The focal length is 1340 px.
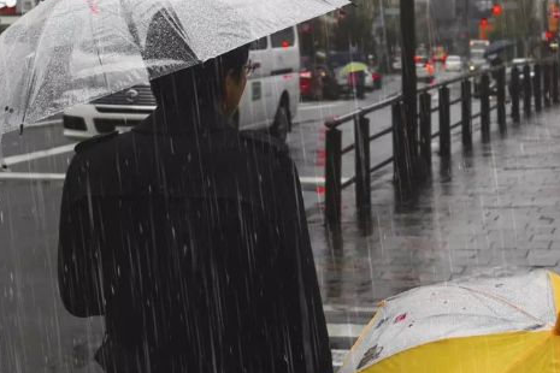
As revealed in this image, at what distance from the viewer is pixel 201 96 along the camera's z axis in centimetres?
291

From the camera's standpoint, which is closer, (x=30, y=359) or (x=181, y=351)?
(x=181, y=351)

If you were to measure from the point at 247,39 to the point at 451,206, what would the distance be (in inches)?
449

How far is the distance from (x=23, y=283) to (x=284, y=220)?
8173 mm

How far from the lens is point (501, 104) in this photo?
948 inches

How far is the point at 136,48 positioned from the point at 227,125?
0.25m

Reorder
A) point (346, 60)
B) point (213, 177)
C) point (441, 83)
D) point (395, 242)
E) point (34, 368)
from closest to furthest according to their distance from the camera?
point (213, 177) < point (34, 368) < point (395, 242) < point (441, 83) < point (346, 60)

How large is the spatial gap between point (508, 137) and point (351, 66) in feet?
57.5

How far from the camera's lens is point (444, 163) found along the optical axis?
1788cm

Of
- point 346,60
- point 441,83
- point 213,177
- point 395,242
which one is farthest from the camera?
point 346,60

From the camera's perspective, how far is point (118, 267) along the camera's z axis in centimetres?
291

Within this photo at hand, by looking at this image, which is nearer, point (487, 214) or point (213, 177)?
point (213, 177)

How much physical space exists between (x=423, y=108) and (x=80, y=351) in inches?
342

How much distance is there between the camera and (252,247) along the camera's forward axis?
114 inches

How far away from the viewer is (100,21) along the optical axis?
122 inches

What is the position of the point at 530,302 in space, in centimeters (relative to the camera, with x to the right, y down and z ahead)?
(47, 22, 251)

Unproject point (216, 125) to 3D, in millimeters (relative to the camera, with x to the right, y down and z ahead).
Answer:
(-134, -129, 2904)

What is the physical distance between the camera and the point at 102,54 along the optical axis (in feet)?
9.95

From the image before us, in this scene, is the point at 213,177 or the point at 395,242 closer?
the point at 213,177

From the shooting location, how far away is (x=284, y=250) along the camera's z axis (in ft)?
9.48

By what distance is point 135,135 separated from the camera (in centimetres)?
290

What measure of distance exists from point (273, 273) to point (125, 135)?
0.45m

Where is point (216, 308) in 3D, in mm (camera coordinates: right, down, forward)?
(-137, 263, 2911)
